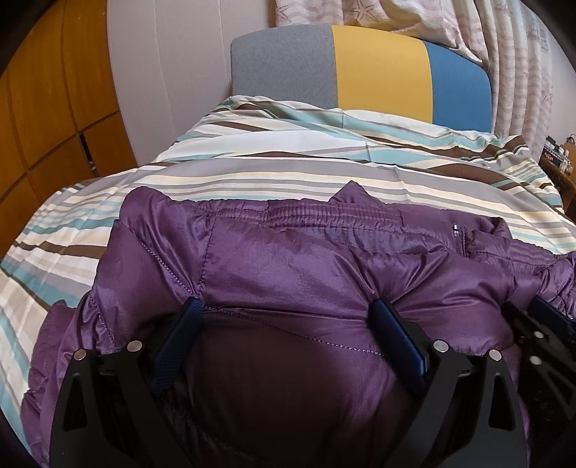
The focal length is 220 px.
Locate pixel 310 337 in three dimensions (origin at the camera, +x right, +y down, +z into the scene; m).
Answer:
(0.010, 0.046, 0.099)

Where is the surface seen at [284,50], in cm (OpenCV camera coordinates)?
(-1.7, -69.6, 58.5)

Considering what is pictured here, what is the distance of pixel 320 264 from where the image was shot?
0.114m

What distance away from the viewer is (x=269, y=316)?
0.108 m

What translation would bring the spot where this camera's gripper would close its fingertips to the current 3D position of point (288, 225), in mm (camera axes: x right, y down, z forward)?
(0, -45, 5)

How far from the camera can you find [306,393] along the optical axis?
79 millimetres

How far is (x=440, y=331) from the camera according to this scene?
9.3cm

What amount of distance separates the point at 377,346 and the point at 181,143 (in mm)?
557

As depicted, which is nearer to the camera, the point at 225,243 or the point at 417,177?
the point at 225,243

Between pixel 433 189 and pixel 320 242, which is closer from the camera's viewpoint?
pixel 320 242

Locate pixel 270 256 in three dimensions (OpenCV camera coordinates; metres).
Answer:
(-0.010, 0.007, 0.115)

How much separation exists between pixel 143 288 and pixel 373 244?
138 millimetres

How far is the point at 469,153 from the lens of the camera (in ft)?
1.862

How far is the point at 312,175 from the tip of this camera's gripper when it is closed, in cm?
17.7

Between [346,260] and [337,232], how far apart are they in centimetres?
2.3

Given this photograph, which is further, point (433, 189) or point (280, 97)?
point (280, 97)

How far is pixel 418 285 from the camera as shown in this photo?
0.370ft

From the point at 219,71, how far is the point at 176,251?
1.215m

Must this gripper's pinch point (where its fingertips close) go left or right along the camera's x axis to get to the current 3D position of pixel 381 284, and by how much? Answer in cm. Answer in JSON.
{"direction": "right", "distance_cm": 5.2}

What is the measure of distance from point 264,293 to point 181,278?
0.162 feet

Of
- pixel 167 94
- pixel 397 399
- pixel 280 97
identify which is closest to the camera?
pixel 397 399

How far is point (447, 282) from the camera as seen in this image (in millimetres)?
106

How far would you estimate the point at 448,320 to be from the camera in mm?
95

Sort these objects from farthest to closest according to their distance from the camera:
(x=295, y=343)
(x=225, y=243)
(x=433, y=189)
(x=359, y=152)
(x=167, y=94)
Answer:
(x=167, y=94), (x=359, y=152), (x=433, y=189), (x=225, y=243), (x=295, y=343)

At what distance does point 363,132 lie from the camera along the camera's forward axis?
628 mm

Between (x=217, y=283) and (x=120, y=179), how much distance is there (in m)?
0.391

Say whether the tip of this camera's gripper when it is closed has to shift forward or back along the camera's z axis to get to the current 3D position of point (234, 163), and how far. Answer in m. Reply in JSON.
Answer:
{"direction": "forward", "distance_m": 0.165}
